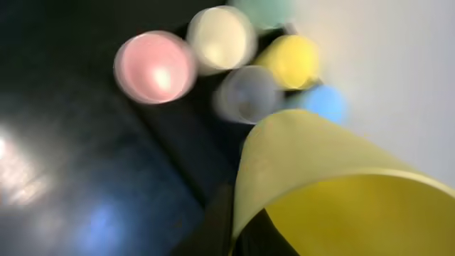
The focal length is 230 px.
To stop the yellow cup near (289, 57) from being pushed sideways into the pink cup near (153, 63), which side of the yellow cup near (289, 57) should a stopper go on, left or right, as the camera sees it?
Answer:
Left
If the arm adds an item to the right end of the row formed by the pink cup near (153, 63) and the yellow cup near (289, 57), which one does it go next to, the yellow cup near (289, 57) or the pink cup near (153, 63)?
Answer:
The yellow cup
